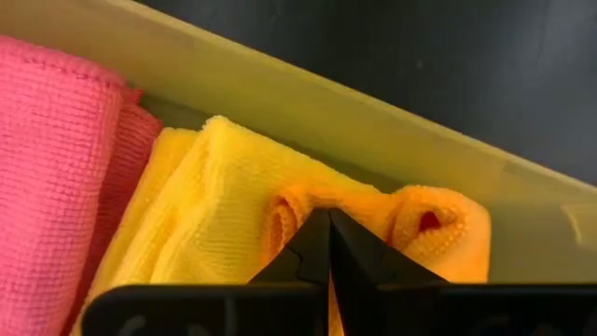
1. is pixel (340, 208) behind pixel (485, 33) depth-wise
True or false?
False.
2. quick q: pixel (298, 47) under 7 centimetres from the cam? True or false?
False.
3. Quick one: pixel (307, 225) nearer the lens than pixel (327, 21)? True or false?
True.
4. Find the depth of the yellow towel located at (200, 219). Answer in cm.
Its depth is about 10.0 centimetres.
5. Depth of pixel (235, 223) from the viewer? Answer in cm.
It's roughly 10.6 centimetres from the lens.
